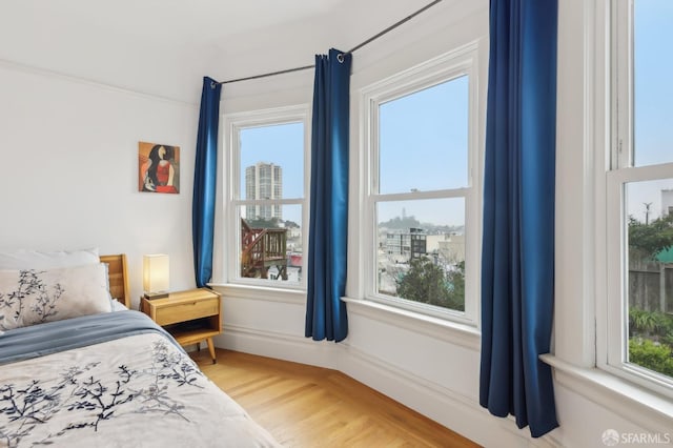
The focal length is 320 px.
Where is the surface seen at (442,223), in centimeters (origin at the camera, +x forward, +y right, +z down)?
(200, 66, 0)

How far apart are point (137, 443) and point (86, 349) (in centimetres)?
84

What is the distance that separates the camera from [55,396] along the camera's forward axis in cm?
108

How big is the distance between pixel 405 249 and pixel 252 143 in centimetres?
177

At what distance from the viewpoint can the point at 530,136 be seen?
54.1 inches

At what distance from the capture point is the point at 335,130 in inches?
94.8

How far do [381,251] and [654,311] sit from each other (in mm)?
1476

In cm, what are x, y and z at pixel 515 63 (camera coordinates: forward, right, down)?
(140, 79, -70)

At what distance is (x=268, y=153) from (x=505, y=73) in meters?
2.04

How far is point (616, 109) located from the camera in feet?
4.15

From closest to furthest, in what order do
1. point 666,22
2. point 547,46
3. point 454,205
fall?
point 666,22
point 547,46
point 454,205

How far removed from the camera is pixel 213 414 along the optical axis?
99 cm

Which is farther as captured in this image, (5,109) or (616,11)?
(5,109)

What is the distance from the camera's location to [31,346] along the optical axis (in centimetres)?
146

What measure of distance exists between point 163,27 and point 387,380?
3260 mm

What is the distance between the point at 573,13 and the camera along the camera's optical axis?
1.31m

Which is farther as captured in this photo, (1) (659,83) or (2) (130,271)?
(2) (130,271)

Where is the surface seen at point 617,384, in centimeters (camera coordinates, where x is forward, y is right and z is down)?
(118, 104, 59)

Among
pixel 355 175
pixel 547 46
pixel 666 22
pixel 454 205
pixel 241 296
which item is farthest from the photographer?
pixel 241 296

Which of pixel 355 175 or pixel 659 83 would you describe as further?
pixel 355 175

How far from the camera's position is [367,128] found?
2393 millimetres

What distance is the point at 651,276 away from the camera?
1.18m

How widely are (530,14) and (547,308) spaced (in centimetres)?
127
